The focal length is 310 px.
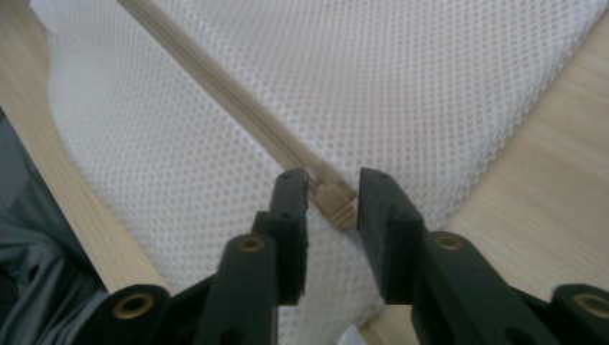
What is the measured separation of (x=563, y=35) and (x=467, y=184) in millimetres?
87

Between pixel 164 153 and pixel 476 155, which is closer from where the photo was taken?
pixel 476 155

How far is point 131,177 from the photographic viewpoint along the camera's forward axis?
0.169 m

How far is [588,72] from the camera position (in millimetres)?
142

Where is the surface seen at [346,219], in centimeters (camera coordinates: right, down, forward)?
(1.6, 1.7, 11.5)

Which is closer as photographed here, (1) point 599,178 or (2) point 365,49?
(1) point 599,178

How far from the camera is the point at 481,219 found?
133 mm

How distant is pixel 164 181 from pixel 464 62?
16.8cm

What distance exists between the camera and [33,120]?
0.229 m

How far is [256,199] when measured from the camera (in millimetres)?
137

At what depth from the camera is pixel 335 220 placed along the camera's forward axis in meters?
0.115

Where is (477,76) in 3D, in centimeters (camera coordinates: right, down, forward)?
(8.7, -4.8, 15.6)

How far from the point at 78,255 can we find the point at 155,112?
0.218 metres

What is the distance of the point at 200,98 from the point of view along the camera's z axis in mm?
168

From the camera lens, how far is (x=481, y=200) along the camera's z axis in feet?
0.427

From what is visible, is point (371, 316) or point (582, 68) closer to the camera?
point (371, 316)

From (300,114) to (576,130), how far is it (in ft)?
0.396

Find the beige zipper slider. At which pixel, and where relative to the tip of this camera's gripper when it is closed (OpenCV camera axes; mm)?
(333,206), offset (2, 6, 4)
